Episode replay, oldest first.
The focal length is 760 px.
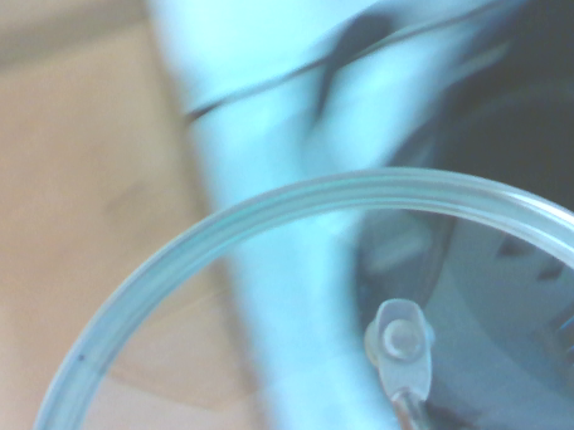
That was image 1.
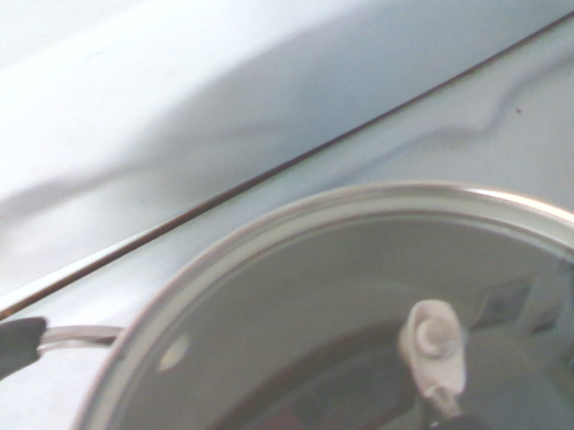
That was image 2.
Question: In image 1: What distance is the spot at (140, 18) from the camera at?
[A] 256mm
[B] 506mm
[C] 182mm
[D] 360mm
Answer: [D]

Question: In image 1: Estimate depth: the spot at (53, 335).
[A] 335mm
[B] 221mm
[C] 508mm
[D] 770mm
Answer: [A]

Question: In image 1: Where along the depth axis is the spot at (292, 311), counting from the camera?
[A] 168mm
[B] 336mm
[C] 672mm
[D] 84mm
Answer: [B]

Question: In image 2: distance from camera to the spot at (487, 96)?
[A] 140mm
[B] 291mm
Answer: [B]

